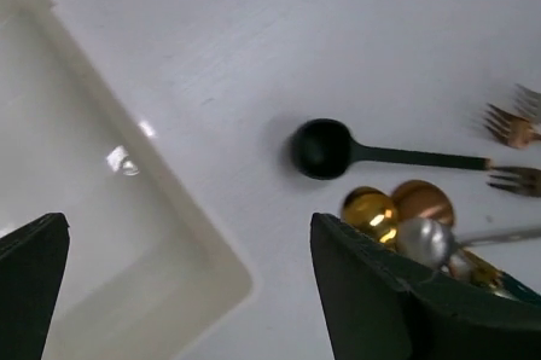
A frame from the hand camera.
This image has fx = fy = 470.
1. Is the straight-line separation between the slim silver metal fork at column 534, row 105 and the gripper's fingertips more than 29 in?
No.
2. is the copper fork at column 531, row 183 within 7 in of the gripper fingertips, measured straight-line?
No.
